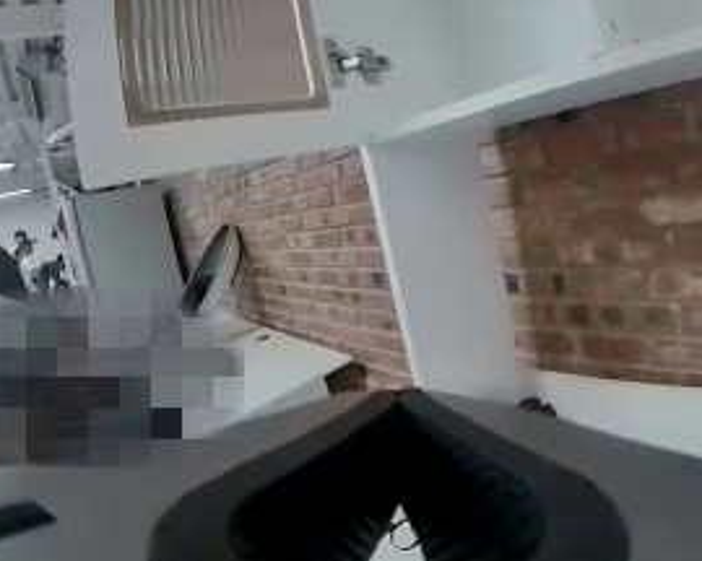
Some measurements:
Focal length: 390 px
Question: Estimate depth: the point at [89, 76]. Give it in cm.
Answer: 27.5

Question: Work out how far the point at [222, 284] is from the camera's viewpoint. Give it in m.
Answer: 1.512

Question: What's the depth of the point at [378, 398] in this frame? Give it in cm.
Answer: 11.3

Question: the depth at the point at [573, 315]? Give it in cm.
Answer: 64.1

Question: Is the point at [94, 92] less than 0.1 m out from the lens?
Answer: No

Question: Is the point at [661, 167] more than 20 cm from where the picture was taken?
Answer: Yes

